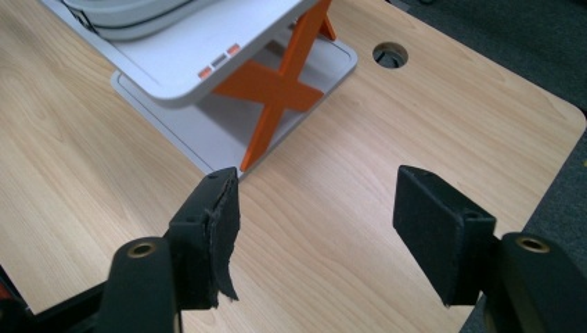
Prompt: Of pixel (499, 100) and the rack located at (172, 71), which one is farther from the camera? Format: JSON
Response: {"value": "pixel (499, 100)"}

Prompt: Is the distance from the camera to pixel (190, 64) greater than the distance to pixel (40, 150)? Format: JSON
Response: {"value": false}

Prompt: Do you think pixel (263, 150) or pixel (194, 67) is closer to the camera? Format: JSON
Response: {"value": "pixel (194, 67)"}

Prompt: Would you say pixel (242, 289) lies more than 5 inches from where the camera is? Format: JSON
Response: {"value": true}

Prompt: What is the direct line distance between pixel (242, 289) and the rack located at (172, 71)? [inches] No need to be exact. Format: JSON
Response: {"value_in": 9}

